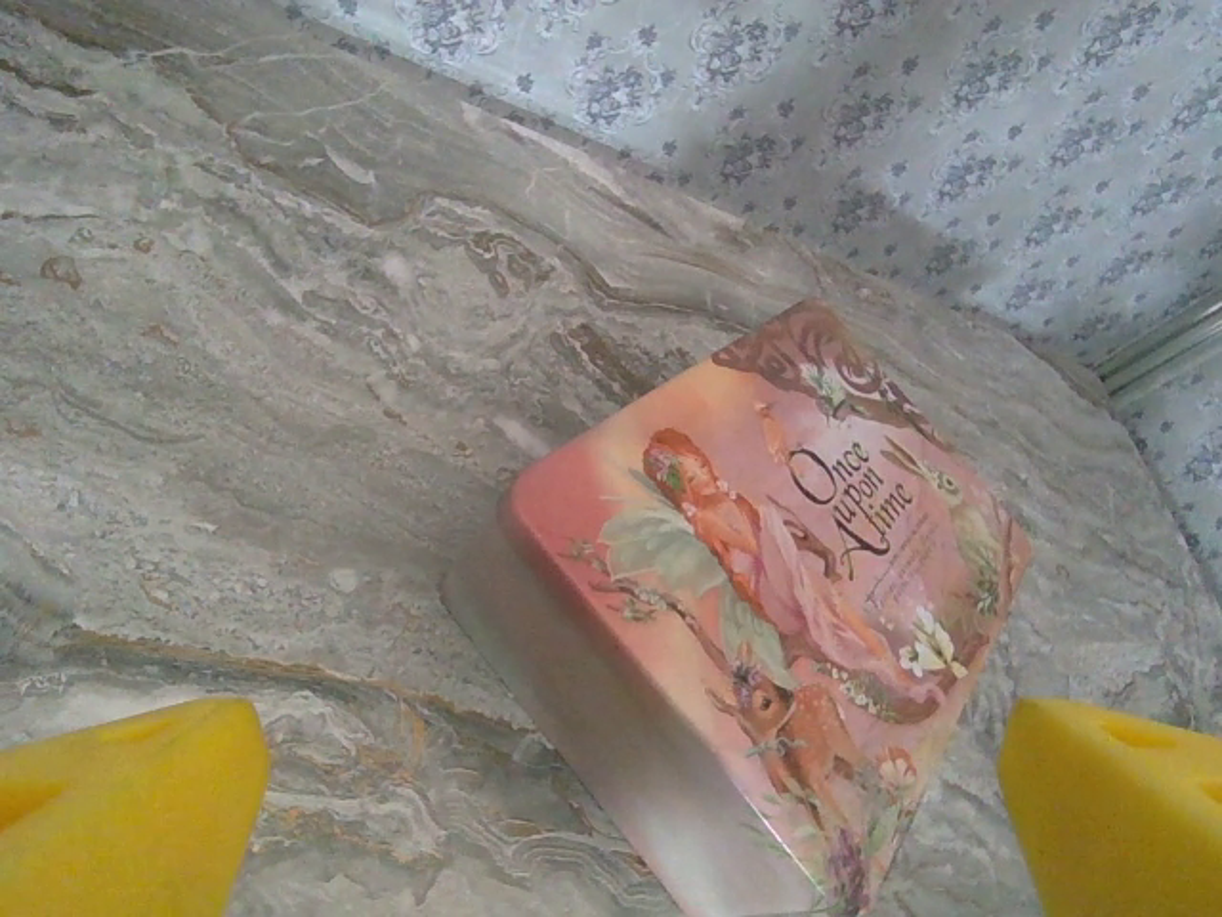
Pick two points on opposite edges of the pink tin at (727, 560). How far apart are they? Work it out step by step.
True span: about 17.7 cm
Edges: (613, 415), (918, 803)
Apparent span = sqrt((918 - 613)^2 + (803 - 415)^2) = 494 px
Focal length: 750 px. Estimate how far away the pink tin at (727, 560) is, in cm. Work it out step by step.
Depth = focal length * true span / apparent span = 750 * 17.7 / 494 = 26.9 cm
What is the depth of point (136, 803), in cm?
7.1
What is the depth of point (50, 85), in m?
0.336
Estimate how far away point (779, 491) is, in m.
0.312
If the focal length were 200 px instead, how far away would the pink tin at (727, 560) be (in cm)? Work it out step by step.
Depth = focal length * true span / apparent span = 200 * 17.7 / 494 = 7.2 cm
